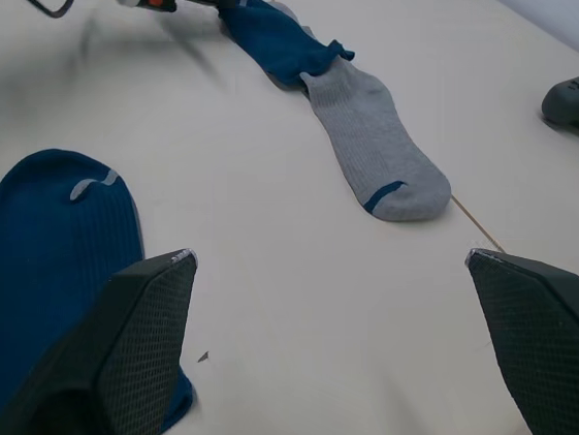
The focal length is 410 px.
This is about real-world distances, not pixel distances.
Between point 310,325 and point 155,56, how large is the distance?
1.010ft

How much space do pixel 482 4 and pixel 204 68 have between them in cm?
50.9

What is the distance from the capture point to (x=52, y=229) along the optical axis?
0.820 ft

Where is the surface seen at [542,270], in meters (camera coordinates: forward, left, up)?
(0.075, -0.048, -0.010)

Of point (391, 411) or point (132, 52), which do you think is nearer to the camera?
point (391, 411)

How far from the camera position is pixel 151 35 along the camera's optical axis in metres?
0.42

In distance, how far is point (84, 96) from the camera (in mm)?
345

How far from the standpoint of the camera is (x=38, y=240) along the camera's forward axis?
244mm

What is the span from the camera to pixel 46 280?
0.23 meters

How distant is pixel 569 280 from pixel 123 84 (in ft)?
1.23

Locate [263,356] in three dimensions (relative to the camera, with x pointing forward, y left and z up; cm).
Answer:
(22.1, 1.4, -7.6)

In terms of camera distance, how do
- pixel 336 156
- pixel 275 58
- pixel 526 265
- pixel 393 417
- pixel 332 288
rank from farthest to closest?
pixel 275 58
pixel 336 156
pixel 332 288
pixel 393 417
pixel 526 265

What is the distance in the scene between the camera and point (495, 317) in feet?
0.29

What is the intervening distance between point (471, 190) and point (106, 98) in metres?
0.32

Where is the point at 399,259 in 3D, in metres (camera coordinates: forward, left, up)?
(0.281, -0.077, -0.030)

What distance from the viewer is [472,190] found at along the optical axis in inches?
13.38

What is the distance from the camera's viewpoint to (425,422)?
0.21 metres

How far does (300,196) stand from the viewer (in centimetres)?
30.5

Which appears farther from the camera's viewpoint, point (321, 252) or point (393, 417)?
point (321, 252)

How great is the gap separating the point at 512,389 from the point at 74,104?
36.1 cm

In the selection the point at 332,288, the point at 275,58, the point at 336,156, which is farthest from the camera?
the point at 275,58

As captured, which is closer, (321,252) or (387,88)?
(321,252)

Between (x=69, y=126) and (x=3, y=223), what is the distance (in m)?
0.10
